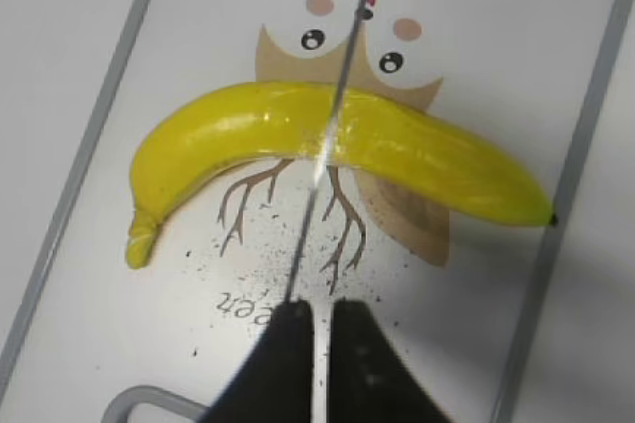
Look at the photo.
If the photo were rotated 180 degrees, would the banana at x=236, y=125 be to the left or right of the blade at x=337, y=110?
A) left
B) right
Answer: B)
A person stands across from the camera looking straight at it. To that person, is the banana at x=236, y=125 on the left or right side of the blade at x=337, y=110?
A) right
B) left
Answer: A)
